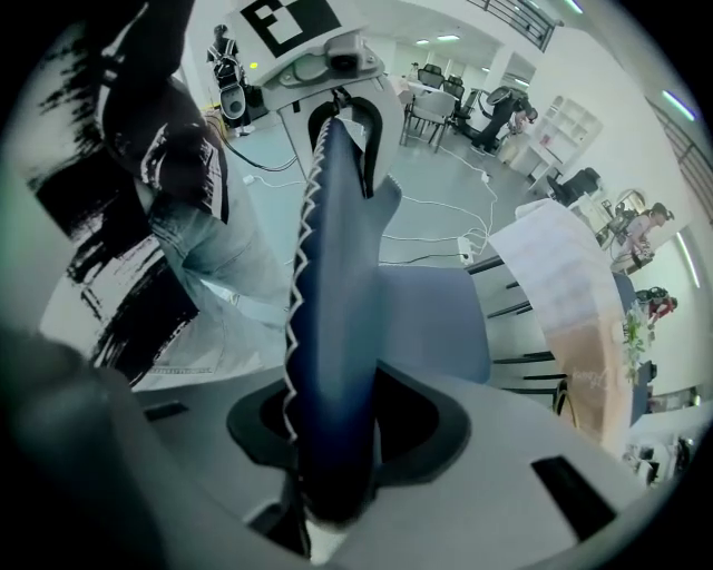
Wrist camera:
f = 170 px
**Question:** Which has the larger depth value, pixel <277, 226> or pixel <263, 310>?
**Answer:** pixel <277, 226>

**Question:** Find the distance between pixel <255, 154> and the camera. (in mm)
**Answer:** 1427

**Question:** Measure pixel <256, 158> to pixel <227, 266>, straight line. (in mm)
**Answer:** 1839

**Question:** Along the viewing direction, how far away is pixel <227, 266>, in mm?
**Answer:** 298

**Question:** Guess how far pixel <256, 158> is from the lens. (in mm)
**Answer:** 1393

**Question:** Let me know the depth of pixel <204, 263>. (in mm)
**Answer:** 251

